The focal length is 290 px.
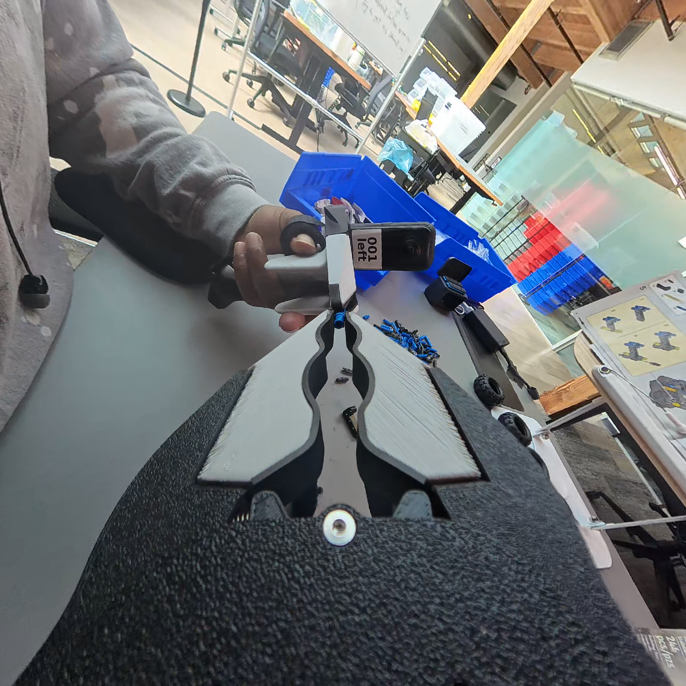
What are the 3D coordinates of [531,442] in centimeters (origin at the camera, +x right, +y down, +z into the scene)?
(31.9, 16.9, 48.8)

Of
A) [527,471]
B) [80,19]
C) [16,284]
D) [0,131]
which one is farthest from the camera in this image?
[80,19]

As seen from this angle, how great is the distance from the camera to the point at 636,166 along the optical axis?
3.620 metres

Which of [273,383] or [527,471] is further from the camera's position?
[273,383]

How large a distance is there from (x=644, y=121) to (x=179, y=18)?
5603 millimetres

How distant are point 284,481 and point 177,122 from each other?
14.48 inches

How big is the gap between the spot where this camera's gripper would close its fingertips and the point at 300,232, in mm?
93

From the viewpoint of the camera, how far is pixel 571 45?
4.935 m

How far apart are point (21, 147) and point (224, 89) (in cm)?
336.2

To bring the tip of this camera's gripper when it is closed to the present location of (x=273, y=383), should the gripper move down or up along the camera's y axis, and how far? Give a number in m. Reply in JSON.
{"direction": "down", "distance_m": 0.027}

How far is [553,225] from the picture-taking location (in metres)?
4.412

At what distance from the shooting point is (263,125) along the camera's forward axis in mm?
2506

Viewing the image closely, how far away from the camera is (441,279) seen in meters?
0.597

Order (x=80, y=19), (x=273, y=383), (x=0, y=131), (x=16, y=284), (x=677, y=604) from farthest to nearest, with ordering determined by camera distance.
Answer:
(x=677, y=604) > (x=80, y=19) > (x=16, y=284) > (x=0, y=131) > (x=273, y=383)

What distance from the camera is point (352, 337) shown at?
12.6 centimetres

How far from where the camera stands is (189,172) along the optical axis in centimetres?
26.6

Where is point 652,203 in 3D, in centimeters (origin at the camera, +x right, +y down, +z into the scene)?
(360.7, -163.2, 335.7)

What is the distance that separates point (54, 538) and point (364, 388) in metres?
0.191

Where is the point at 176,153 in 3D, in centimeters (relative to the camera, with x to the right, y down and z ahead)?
(-15.5, -17.7, 26.8)

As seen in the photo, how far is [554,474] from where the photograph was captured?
1.561ft

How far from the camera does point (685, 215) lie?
3.094 m

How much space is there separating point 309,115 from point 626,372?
4389mm

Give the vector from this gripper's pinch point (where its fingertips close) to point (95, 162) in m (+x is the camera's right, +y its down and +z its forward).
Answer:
(-0.236, -0.158, 0.123)

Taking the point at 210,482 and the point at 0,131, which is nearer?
the point at 210,482

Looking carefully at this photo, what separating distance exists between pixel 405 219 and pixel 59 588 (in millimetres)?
718

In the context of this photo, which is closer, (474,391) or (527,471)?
(527,471)

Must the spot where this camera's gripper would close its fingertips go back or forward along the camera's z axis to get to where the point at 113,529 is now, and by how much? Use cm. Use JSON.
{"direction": "back", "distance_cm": 9.7}
